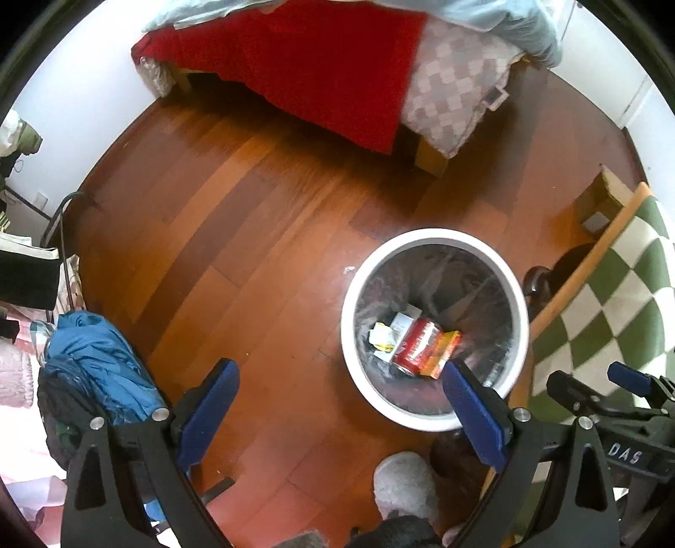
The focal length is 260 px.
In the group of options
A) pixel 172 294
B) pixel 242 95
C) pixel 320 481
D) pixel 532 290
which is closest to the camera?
pixel 320 481

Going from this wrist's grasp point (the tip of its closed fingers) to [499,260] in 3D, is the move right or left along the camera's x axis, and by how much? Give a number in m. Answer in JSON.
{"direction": "right", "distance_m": 0.212}

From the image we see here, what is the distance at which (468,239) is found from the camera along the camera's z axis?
1.013 feet

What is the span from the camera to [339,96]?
50.2 cm

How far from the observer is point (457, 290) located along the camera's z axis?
15.81 inches

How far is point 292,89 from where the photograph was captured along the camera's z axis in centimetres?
55.6

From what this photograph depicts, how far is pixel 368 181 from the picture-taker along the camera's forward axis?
0.667 meters

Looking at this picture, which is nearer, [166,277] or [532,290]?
[532,290]

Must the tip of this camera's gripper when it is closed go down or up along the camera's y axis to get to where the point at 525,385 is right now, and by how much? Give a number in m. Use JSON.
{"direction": "down", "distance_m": 0.130}

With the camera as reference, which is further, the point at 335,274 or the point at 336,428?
the point at 335,274

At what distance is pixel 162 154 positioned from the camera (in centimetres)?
78.6

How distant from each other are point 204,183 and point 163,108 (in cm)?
82.6

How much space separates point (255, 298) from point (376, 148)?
48.0cm

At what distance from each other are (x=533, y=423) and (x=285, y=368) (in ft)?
1.770

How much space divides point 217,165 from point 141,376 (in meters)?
0.683

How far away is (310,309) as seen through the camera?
0.581 meters

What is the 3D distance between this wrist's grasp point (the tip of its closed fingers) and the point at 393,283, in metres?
0.298

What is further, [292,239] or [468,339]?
[292,239]

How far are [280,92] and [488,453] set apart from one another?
0.837 metres

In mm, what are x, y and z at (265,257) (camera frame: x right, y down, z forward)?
(-184, -72, 624)

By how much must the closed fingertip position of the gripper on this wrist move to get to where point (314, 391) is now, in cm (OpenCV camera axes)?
(-5.6, 19.4, 39.9)

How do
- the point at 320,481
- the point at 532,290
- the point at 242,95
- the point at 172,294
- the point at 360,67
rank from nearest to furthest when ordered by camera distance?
the point at 360,67, the point at 320,481, the point at 532,290, the point at 172,294, the point at 242,95

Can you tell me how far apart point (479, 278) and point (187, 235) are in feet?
2.428

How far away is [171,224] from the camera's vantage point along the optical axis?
0.678 metres

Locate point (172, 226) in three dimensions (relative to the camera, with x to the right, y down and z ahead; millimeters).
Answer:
(-527, -187, 676)

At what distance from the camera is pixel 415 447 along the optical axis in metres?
0.478

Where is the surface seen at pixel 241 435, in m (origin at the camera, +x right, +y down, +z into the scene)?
(-0.231, 0.351, 0.504)
